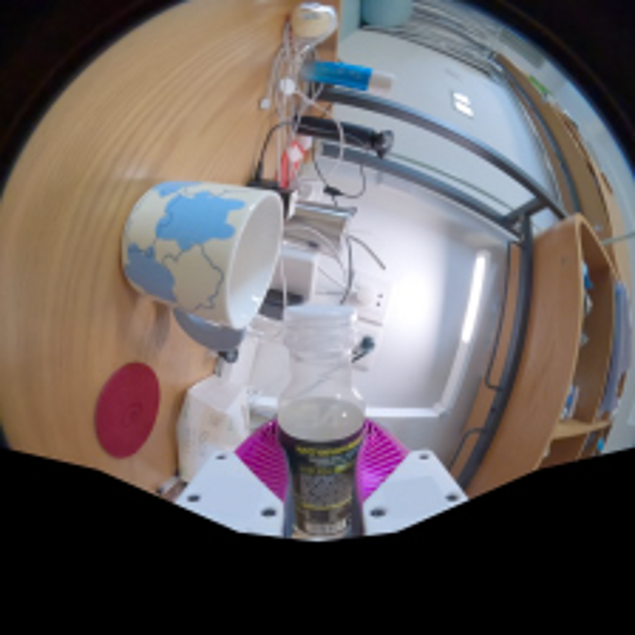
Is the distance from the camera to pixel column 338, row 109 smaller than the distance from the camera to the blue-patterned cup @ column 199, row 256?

No

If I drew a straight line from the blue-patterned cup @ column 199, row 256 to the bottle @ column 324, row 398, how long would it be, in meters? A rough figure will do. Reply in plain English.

About 0.08 m, straight-line.

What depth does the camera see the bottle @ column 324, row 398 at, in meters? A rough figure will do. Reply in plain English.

0.10 m from the camera.

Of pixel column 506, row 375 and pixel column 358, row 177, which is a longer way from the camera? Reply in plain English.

Pixel column 358, row 177 is the more distant one.

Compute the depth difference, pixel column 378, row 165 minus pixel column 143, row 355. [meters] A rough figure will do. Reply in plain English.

0.29 m behind.

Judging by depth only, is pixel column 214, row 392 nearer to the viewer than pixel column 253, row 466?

No

